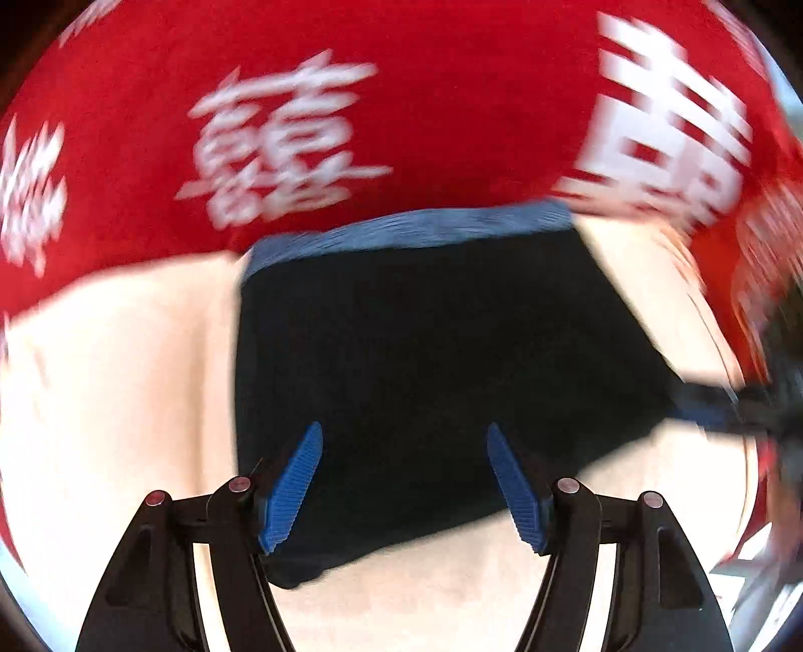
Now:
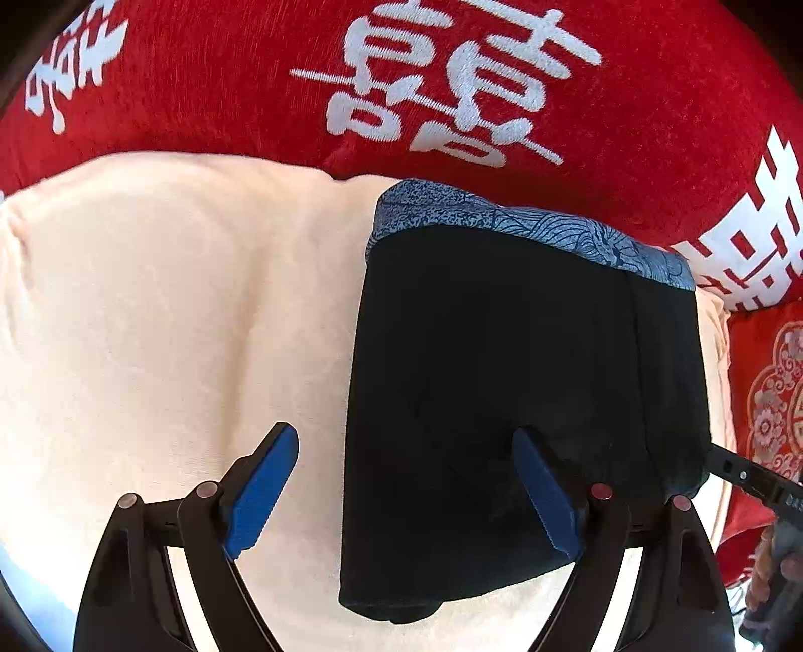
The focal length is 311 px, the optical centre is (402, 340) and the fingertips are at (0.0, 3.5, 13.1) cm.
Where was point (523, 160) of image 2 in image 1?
[361, 184]
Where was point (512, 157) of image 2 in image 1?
[350, 187]
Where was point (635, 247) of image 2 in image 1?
[480, 213]
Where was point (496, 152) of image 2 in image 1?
[331, 190]
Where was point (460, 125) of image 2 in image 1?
[292, 184]
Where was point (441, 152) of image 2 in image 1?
[291, 211]
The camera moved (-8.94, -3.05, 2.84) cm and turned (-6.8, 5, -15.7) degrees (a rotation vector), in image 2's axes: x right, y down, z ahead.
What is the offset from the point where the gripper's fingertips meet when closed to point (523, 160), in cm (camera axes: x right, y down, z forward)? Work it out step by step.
Match in image 1: (361, 184)
Lens distortion: too large to triangulate
Estimated depth ≈ 16.3 cm
Right of the camera ≈ 7.7 cm
Down from the camera ≈ -11.5 cm
From the fingertips = (right, down, depth) − fingertips = (7.7, -11.5, 16.3) − (0.0, 3.5, 13.1) = (7.7, -15.0, 3.2) cm
Between the fingers? no
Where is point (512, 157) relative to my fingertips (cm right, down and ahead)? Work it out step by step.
Match in image 1: (350, 187)
Lens distortion: too large to triangulate
Estimated depth ≈ 16.4 cm
Right of the camera ≈ 7.0 cm
Down from the camera ≈ -11.6 cm
From the fingertips = (right, down, depth) − fingertips = (7.0, -11.6, 16.4) − (0.0, 3.5, 13.1) = (7.0, -15.1, 3.3) cm
Between the fingers? no
